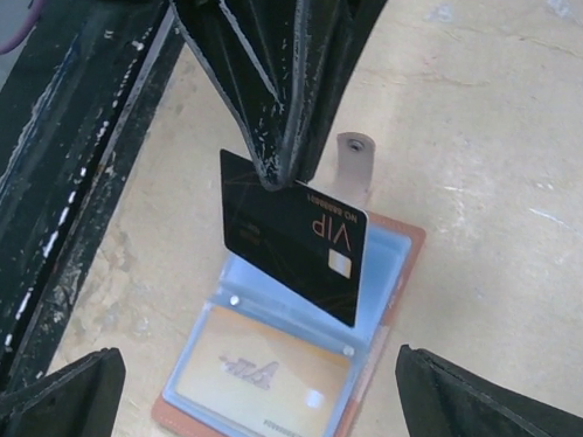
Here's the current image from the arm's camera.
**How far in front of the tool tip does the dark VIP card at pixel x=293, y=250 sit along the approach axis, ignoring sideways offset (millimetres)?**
roughly 72 mm

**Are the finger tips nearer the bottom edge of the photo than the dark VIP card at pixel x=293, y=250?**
yes

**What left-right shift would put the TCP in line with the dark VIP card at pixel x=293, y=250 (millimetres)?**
right by 15 mm

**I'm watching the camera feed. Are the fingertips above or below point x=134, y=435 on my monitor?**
above

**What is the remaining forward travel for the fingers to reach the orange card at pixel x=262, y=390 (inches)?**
roughly 2.7 in

